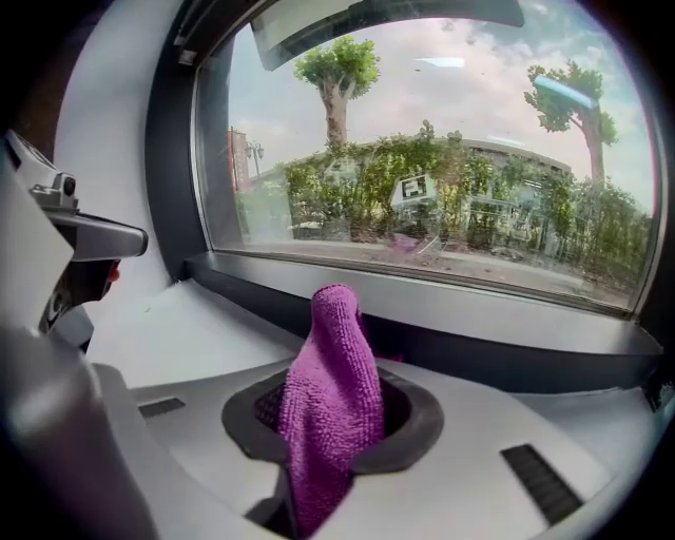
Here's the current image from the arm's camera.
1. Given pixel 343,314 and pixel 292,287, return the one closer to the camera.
pixel 343,314
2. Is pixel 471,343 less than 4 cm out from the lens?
no
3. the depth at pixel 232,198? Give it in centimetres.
29
